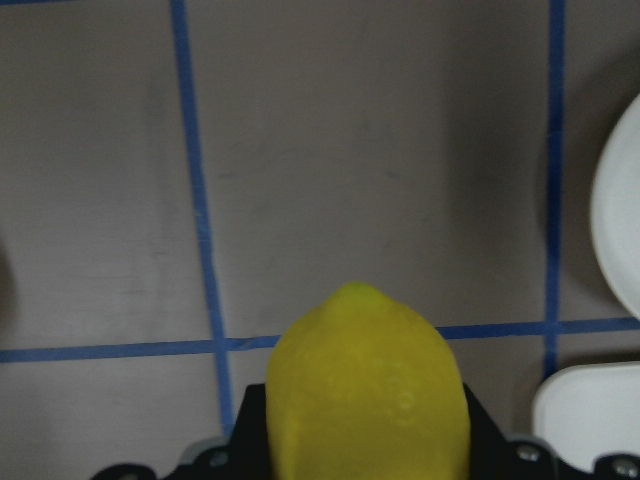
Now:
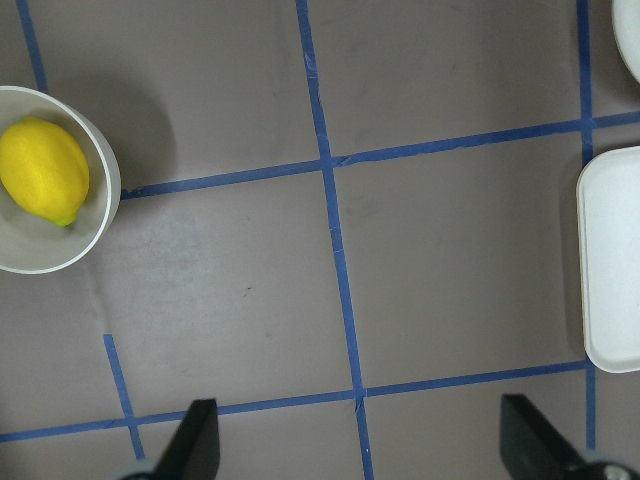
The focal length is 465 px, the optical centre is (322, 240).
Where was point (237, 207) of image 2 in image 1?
[99, 388]
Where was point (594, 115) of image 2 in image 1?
[561, 318]
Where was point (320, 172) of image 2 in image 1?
[212, 355]
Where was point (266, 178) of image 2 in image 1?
[139, 356]
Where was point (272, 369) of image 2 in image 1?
out of view
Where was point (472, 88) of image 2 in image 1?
[410, 273]
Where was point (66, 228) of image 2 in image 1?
out of view
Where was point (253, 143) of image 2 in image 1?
[124, 313]
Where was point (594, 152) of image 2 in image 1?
[558, 363]
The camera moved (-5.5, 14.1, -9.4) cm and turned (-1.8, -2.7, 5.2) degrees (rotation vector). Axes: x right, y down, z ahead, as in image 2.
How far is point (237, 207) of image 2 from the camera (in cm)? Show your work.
Match in image 1: (99, 388)
Lens distortion: small
With the camera's turn undone = (99, 388) rotated by (1.8, 2.7, -5.2) degrees = (141, 387)
Parallax in y = 387 − 207 = 180 px
Pixels from centre = 387 − 240 = 147 px
Depth = (focal length × move down − pixels from centre × move ahead) / parallax = (465 × 14.1 − 147 × (-9.4)) / 180 = (6556.5 − (-1381.8)) / 180 = 7938.3 / 180 = 44.1 cm
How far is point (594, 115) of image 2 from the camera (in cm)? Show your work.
Match in image 1: (561, 318)
Lens distortion: small
With the camera's turn undone = (561, 318) rotated by (1.8, 2.7, -5.2) degrees = (594, 281)
Parallax in y = 281 − 115 = 166 px
Pixels from centre = 281 − 240 = 41 px
Depth = (focal length × move down − pixels from centre × move ahead) / parallax = (465 × 14.1 − 41 × (-9.4)) / 166 = (6556.5 − (-385.4)) / 166 = 6941.9 / 166 = 41.8 cm
